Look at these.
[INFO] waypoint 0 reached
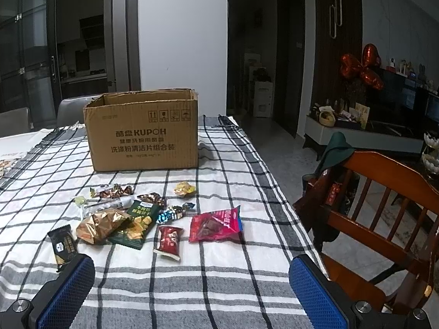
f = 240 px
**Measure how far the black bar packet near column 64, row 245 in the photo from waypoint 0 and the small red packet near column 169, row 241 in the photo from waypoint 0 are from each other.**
Measured point to point, the black bar packet near column 64, row 245 in the photo from waypoint 0 and the small red packet near column 169, row 241 in the photo from waypoint 0 are 0.155m apart.

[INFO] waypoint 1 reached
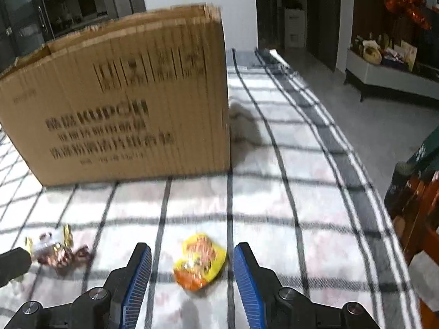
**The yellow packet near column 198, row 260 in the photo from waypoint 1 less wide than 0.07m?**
Yes.

